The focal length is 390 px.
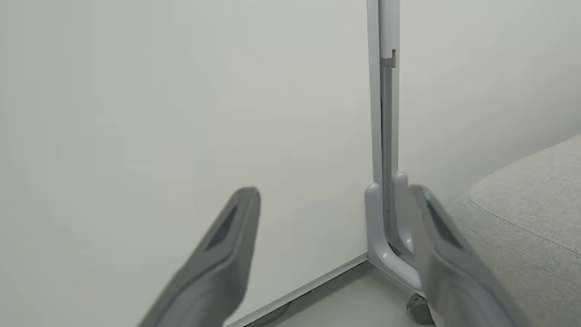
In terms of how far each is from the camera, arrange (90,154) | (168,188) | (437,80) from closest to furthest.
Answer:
(90,154) < (168,188) < (437,80)

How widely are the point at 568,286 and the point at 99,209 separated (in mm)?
585

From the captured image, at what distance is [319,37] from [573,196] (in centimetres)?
44.1

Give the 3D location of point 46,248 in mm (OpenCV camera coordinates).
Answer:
(-319, 112, 542)

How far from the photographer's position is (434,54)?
2.502 ft

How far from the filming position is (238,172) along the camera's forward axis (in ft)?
2.094

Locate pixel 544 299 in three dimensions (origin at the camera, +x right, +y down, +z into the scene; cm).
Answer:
(27.7, 14.9, 38.1)

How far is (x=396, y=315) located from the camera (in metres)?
0.766

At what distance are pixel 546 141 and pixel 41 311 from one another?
126.0 cm

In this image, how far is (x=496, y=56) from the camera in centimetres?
85.4

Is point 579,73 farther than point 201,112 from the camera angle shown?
Yes

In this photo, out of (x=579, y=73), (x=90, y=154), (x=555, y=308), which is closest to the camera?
(x=555, y=308)

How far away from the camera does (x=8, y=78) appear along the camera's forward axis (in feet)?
1.551

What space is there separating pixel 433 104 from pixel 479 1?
9.36 inches

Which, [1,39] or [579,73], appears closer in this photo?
[1,39]

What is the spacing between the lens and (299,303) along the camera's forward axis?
84.5 cm

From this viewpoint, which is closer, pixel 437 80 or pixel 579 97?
pixel 437 80

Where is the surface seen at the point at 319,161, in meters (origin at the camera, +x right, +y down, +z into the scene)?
(0.055, -0.004, 0.708)

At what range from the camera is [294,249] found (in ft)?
2.428

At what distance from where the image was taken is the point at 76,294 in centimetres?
57.7

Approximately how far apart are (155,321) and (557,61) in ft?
4.031

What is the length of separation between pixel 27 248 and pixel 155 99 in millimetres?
251

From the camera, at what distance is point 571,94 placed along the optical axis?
1.065m
